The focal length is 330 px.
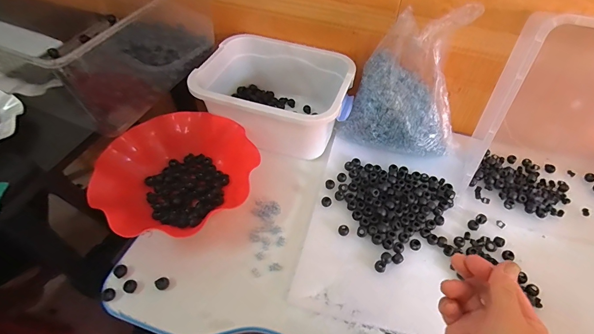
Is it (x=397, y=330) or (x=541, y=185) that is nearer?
(x=397, y=330)

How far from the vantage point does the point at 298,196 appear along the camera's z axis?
1.792ft

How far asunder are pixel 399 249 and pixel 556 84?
35.2 cm

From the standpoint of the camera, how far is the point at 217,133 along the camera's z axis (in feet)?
1.89

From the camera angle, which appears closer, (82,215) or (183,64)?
(183,64)

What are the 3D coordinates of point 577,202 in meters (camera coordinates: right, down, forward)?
(0.456, 0.058, 0.507)

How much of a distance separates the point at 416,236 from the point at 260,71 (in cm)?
43.3

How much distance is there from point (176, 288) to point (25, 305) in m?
0.86

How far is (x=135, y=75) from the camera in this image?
0.58 meters

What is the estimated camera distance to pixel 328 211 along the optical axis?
510mm

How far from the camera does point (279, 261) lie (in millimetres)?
470

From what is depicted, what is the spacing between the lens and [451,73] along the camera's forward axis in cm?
54.7

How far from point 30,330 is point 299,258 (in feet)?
3.15

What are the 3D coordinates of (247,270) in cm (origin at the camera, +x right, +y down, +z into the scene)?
(-6.6, 14.2, 46.9)

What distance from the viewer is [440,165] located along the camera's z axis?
0.56m

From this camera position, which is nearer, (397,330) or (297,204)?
(397,330)

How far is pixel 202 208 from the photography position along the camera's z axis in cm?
51.9

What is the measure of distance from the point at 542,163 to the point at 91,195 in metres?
0.72

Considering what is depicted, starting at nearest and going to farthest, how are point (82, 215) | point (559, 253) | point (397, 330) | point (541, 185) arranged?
point (397, 330)
point (559, 253)
point (541, 185)
point (82, 215)

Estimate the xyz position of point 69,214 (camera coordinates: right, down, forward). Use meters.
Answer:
(-0.828, 0.174, 1.286)

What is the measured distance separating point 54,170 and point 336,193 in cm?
39.2

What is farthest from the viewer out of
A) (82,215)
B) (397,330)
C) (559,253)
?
(82,215)

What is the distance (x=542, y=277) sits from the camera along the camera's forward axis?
0.44 m
